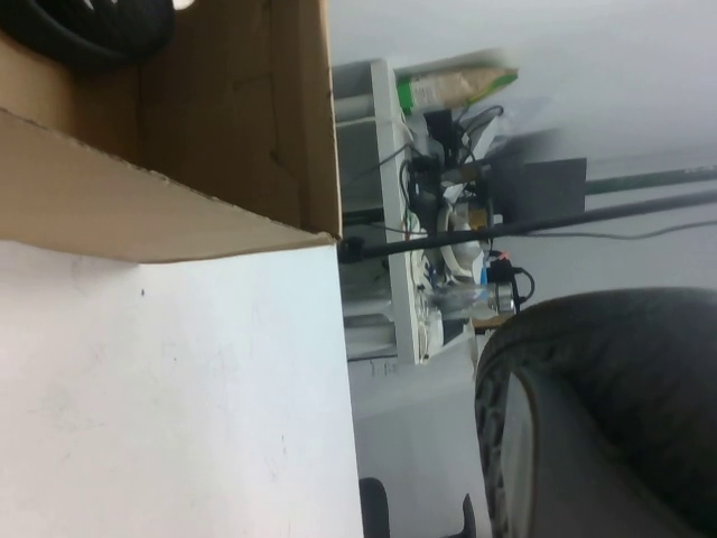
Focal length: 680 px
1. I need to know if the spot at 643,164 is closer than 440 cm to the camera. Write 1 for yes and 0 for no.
1
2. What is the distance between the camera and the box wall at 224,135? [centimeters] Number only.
37.6
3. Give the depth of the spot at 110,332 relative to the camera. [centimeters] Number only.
37.2
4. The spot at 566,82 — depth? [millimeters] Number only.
1437
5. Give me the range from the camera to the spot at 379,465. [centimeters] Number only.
234.0
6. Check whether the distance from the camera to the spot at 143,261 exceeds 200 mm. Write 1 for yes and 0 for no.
1
